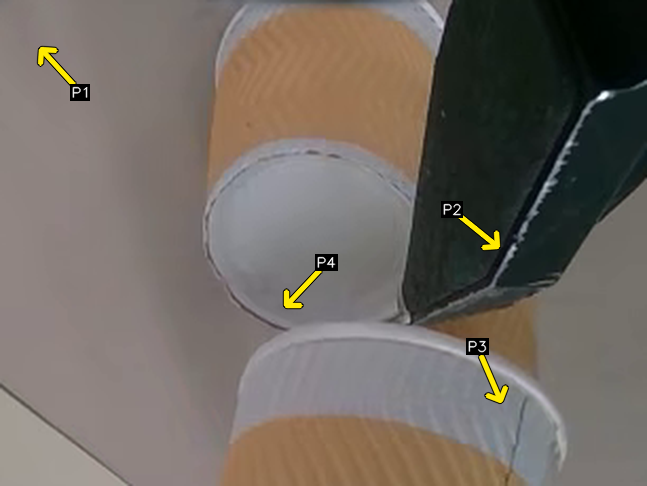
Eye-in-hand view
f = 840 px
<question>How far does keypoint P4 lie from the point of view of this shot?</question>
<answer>Roughly 20.8 centimeters</answer>
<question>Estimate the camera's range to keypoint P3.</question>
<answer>Roughly 16.1 centimeters</answer>
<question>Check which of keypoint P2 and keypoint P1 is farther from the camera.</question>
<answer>Keypoint P1</answer>
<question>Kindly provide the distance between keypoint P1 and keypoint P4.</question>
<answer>Roughly 11.7 centimeters</answer>
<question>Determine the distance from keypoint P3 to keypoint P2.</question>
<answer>Roughly 9.2 centimeters</answer>
